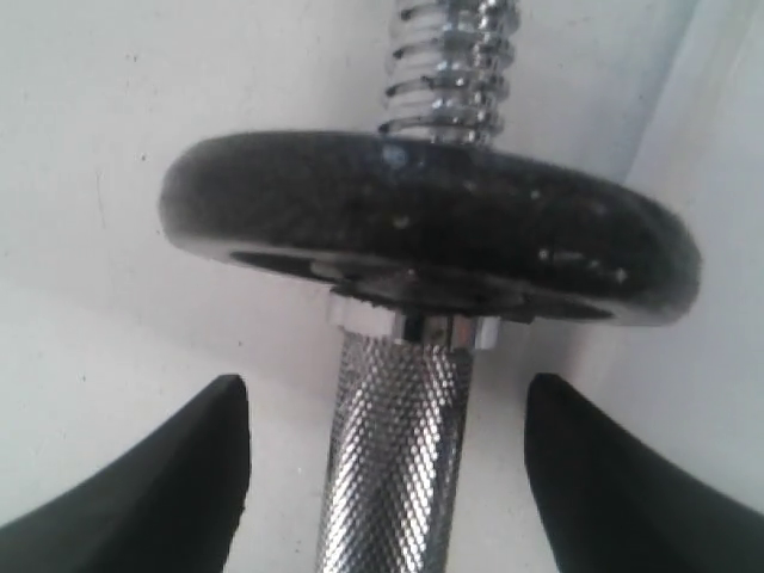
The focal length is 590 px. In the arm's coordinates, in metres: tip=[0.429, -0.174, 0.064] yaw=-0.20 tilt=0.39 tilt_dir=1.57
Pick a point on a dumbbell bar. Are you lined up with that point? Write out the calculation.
Dumbbell bar: at (394, 479)
Spot straight below the gripper: (387, 416)
Gap right in the image: about 0.002 m
Gap up in the image: about -0.006 m
Image right, in the arm's axes = (cos(yaw), sin(yaw)) = (cos(-0.20), sin(-0.20)) = (0.980, -0.199)
Image up, in the arm's axes = (-sin(yaw), cos(yaw)) = (0.199, 0.980)
Move = gap right * image right + gap up * image up = 0.002 * (0.980, -0.199) + (-0.006) * (0.199, 0.980) = (0.001, -0.006) m
New position = tip + move = (0.429, -0.174) + (0.001, -0.006) = (0.430, -0.180) m
Distance to move = sqrt(0.001^2 + (-0.006)^2) = 0.006 m
Lined up (within 0.02 m)? 0.006 < 0.02, so yes
